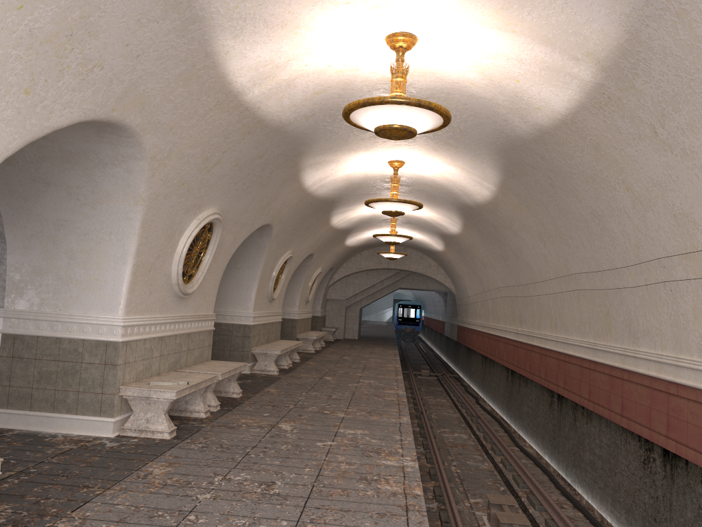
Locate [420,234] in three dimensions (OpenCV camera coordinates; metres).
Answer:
(2.22, -0.93, 19.41)

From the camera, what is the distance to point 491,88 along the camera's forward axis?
6.38 m

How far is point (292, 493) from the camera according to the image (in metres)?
4.79

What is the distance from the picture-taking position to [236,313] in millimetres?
12300

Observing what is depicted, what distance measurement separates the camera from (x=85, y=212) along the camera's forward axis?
6.17 metres

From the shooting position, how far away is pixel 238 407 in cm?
834

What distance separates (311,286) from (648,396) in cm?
1420

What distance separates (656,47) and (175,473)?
4.94 meters

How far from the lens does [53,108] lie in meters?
4.09

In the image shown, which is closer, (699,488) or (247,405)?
(699,488)

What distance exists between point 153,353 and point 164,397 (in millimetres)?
1062

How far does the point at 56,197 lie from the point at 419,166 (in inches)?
244

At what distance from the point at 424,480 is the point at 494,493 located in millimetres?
1066

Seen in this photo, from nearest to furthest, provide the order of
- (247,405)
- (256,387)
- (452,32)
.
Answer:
(452,32) < (247,405) < (256,387)

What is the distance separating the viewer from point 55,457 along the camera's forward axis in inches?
211

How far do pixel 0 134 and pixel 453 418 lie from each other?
1322 centimetres

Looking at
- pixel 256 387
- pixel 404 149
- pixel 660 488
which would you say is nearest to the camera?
pixel 660 488

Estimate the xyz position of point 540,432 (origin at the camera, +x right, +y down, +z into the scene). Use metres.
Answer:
(3.52, 3.14, 11.30)

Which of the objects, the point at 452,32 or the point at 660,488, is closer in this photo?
the point at 452,32

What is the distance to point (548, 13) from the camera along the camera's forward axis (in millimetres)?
4608

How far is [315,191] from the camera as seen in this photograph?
36.7 ft

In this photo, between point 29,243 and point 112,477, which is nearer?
point 112,477

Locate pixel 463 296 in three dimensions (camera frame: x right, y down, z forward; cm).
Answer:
(416, 123, 2243)
